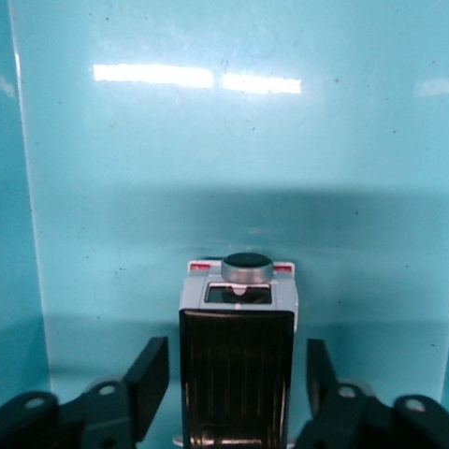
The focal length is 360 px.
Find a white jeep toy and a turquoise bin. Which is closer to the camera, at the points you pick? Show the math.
White jeep toy: at (238, 365), depth ≈ 14.0 cm
Turquoise bin: at (253, 140), depth ≈ 17.4 cm
Compare the depths: 14.0 < 17.4
Answer: white jeep toy
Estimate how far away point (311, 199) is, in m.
0.181
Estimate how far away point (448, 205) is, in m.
0.184
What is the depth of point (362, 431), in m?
0.101
